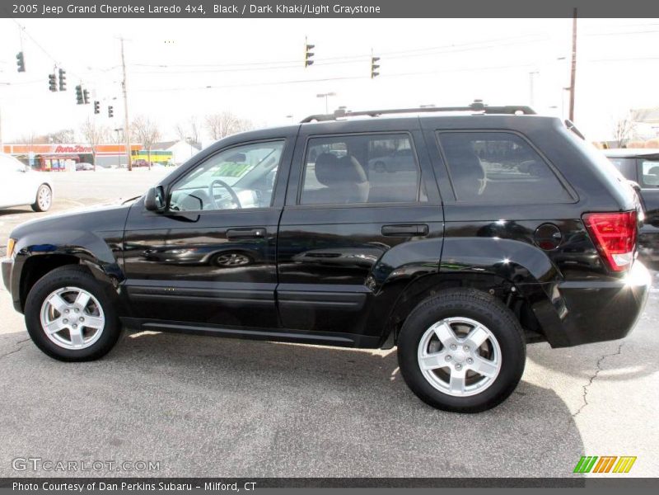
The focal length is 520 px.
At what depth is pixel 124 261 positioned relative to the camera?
3.80m

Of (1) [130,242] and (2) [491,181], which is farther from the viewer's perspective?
(1) [130,242]

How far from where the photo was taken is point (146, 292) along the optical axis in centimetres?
379

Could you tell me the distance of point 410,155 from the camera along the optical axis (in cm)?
333

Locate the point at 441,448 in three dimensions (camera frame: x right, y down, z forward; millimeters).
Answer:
(627, 1118, 2895)

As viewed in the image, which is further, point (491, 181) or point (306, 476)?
point (491, 181)

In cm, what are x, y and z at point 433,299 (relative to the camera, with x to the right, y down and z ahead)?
(65, 33, 323)

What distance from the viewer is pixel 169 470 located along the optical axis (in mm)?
2717

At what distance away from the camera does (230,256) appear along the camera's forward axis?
3562mm

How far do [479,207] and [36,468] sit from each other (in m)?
2.85

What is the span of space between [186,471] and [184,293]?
1.33 metres

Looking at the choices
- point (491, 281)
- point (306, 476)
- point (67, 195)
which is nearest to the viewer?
point (306, 476)

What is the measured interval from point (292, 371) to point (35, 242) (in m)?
2.21

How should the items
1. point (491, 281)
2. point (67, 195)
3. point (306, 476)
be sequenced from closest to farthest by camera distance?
point (306, 476) → point (491, 281) → point (67, 195)

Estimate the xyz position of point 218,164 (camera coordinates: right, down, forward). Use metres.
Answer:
(-0.81, -0.60, 3.79)

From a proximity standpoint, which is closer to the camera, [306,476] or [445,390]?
[306,476]

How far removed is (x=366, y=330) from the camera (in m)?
3.38

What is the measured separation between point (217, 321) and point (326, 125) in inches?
62.0

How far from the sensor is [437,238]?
3.15 meters

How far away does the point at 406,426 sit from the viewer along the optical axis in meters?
3.13

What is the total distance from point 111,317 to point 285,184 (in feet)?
5.70

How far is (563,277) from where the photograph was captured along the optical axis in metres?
3.05

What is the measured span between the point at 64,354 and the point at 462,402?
9.91ft
